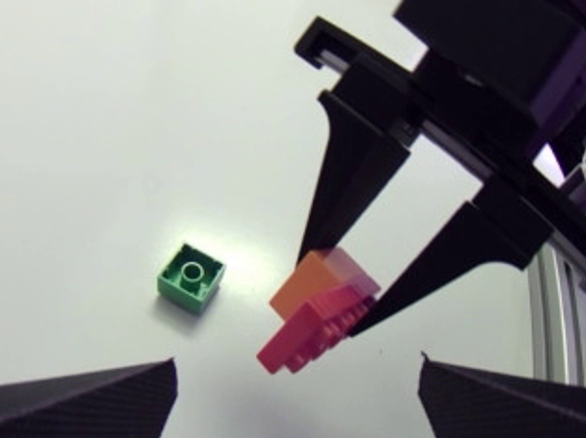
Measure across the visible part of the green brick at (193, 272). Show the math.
Physical span: about 3.6 cm
Opposite edges: (176, 302), (205, 253)
Apparent span = sqrt((205 - 176)^2 + (302 - 253)^2) = 57 px
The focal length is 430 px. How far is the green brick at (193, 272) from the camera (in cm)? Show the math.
Depth = focal length * physical span / apparent span = 430 * 3.6 / 57 = 27.2 cm
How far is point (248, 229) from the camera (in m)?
0.31
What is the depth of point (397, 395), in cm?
27.2
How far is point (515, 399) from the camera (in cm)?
6.6
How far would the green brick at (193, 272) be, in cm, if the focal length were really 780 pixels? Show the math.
Depth = focal length * physical span / apparent span = 780 * 3.6 / 57 = 49.3 cm
